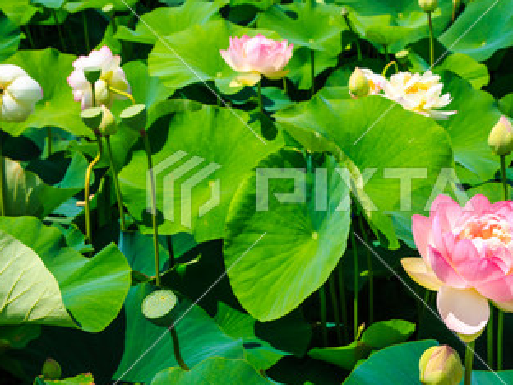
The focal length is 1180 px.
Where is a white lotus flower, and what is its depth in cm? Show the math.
Position in the image: (420, 94)
Edges: (387, 81), (454, 111)
Size in pixels = sqrt((454 - 387)**2 + (111 - 81)**2) = 73 px
True size ~ 14.4 cm
Depth = focal length * true size / size in pixels = 1180 * 14.4 / 73 = 232.8 cm
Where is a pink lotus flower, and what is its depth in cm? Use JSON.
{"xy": [482, 260], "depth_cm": 155.6}
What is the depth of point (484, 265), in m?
1.562
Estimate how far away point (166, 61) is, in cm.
286.2
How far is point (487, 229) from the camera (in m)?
1.627
